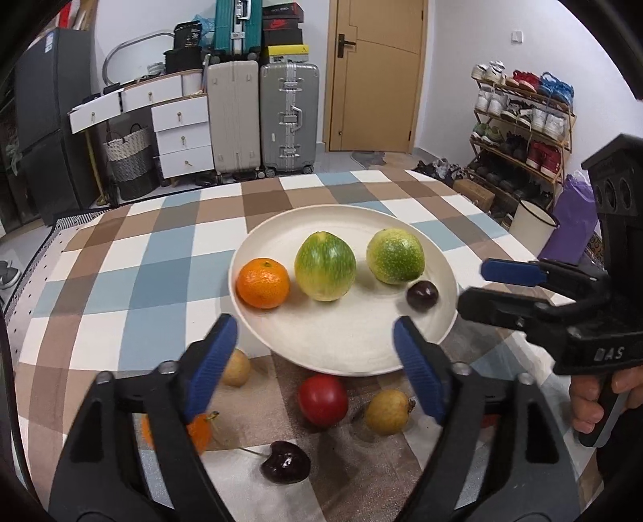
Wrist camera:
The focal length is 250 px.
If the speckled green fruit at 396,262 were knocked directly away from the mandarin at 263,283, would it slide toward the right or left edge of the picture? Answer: right
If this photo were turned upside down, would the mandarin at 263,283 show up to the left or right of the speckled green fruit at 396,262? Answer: right
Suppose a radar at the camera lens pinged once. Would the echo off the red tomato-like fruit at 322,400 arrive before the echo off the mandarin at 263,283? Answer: yes
